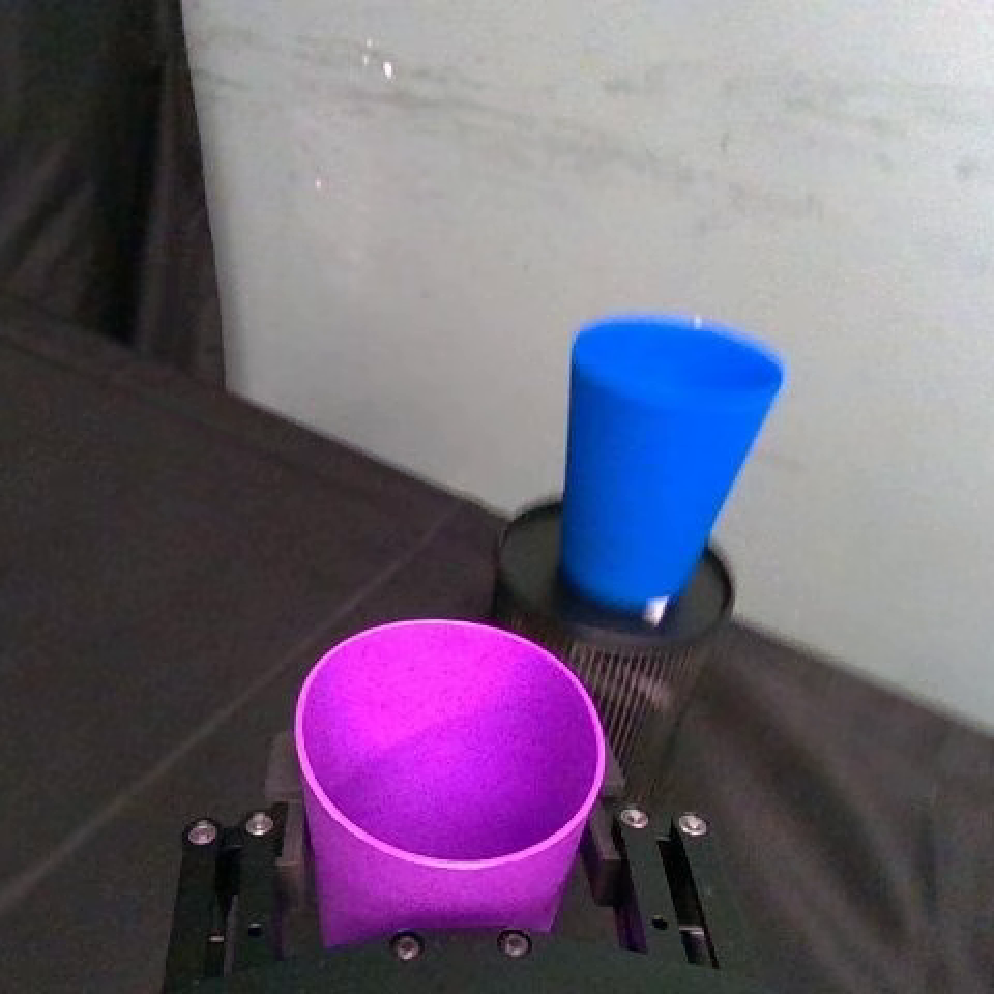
From one end to the other, the blue cup near (632, 475) is roughly 9.3 centimetres.
Width-wise, the blue cup near (632, 475) comes in at 5.0 centimetres.
